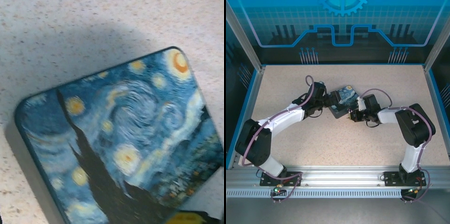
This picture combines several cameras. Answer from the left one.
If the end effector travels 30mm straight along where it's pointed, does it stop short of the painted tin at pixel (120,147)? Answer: yes
